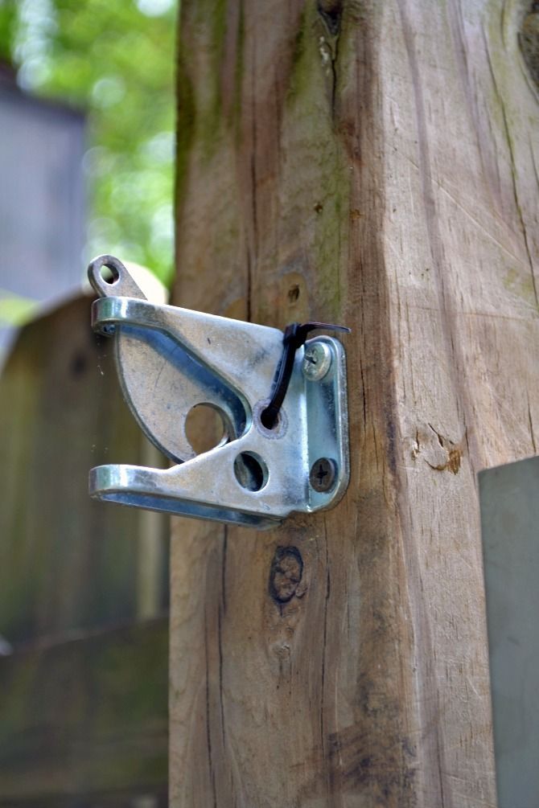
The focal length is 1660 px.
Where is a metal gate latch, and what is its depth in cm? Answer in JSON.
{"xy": [248, 403], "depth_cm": 47.7}
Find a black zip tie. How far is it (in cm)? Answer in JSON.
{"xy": [288, 365], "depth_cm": 48.5}
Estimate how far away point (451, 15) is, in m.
0.517
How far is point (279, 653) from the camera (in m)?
0.480
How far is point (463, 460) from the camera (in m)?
0.467
